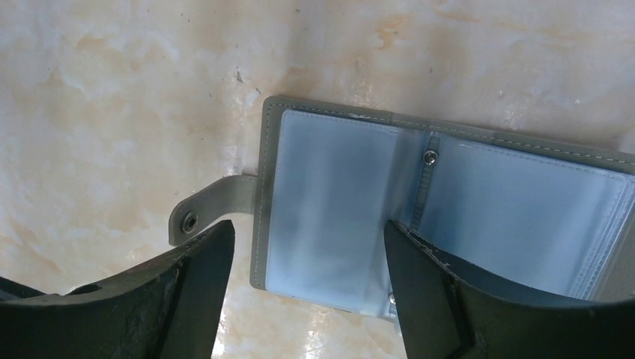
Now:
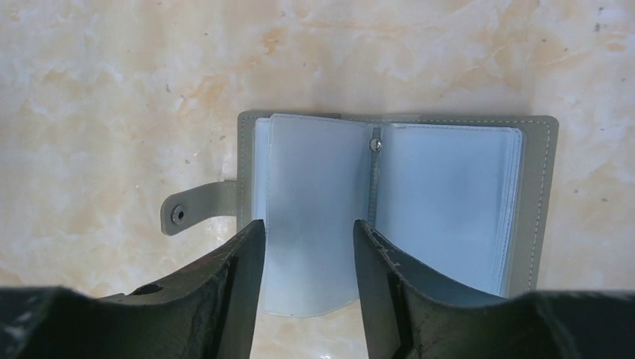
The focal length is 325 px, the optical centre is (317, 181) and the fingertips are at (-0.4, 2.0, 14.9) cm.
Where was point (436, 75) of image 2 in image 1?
[616, 108]
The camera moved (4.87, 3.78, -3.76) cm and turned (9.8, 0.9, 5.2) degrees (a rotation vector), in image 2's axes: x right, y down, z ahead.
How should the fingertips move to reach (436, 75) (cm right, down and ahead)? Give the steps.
Same point in image 1: (616, 108)
Lens distortion: small
Corrected for the turn = (616, 108) rotated by (-9.8, -0.9, -5.2) degrees = (593, 140)
Parallax in x = 593 − 436 = 157 px
Pixels from centre = 593 − 317 = 276 px
Depth = (focal length × move right − pixels from centre × move ahead) / parallax = (325 × 4.87 − 276 × (-3.76)) / 157 = (1582.75 − (-1037.76)) / 157 = 2620.51 / 157 = 16.7 cm
Right of the camera = (x − centre x) × depth / focal length = (436 − 317) × 16.7 / 325 = 6.1 cm
Down from the camera = (y − centre y) × depth / focal length = (75 − 181) × 16.7 / 325 = -5.4 cm
From the fingertips = (right, down, depth) − fingertips = (6.1, -5.4, 16.7) − (-0.4, 2.0, 14.9) = (6.5, -7.4, 1.8) cm
Would closing now pinch that exact spot? no
